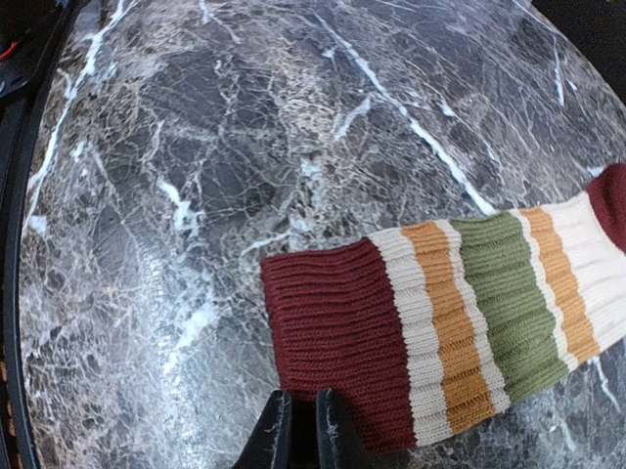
Any idea how far the surface at (134, 394) is from the surface at (244, 431)? Use centimeters. Round it.
4
Where along the depth axis is the surface at (244, 431), counting from the camera? Use centimeters. Round it.
9
If I'm looking through this camera, how far away is the surface at (516, 117)? Use centimeters. Round it.
16
Judging from the image, how far is the surface at (170, 34) from the surface at (239, 308)? Use centimeters. Round it.
18
Does the surface at (134, 394) appear deeper in the image than the surface at (170, 34)? Answer yes or no.
no
Could you estimate how much farther the surface at (340, 40) is from the camera than the surface at (239, 308)? Use centimeters. Round it.
6
Measure how far the surface at (573, 139) and the surface at (340, 40) are from each other. Use centimeters. Round it.
15
